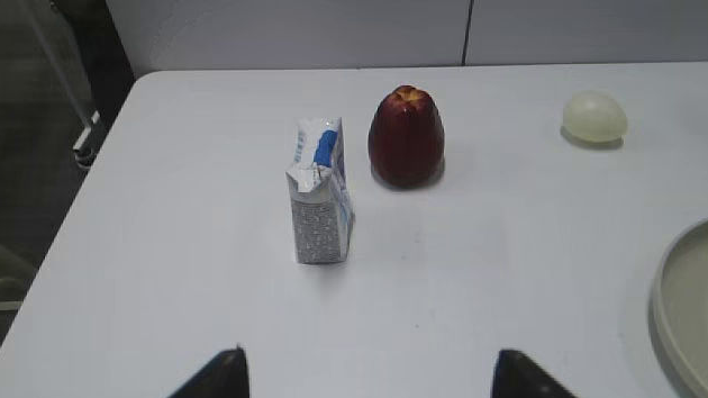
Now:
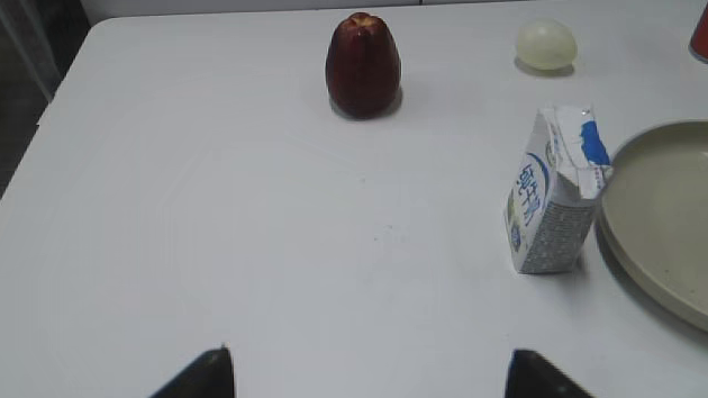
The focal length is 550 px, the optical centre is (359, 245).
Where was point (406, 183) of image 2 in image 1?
[444, 274]
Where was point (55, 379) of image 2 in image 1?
out of view
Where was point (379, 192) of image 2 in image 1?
[416, 284]
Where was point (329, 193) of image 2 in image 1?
[364, 282]
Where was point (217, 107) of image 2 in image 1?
[248, 165]
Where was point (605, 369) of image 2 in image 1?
out of view
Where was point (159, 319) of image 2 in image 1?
out of view
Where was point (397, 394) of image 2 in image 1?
out of view
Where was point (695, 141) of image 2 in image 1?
out of view
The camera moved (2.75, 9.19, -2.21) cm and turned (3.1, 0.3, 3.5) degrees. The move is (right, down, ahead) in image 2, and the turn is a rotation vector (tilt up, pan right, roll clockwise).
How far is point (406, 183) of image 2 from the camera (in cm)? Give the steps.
In image 1: (444, 274)
Lens distortion: small
Without the rotation = (444, 274) rotated by (-3.1, -0.3, -3.5) degrees = (444, 299)
Parallax in y = 299 - 183 = 116 px
Pixels from centre = 299 - 245 = 54 px
Depth = (focal length · move down - pixels from centre · move ahead) / parallax = (550 · 9.19 - 54 · (-2.21)) / 116 = (5054.5 - (-119.34)) / 116 = 5173.84 / 116 = 44.6 cm
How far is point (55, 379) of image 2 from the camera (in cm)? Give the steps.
In image 1: out of view, so can't triangulate
Estimated depth ≈ 33.3 cm
